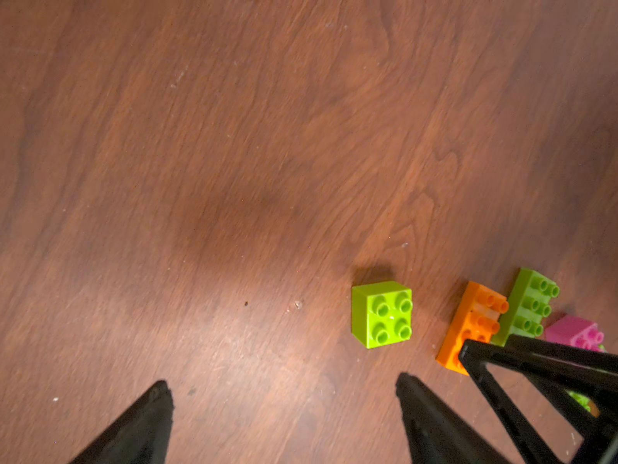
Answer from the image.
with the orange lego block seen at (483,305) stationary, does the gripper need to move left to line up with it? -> nope
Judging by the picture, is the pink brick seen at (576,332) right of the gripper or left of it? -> right
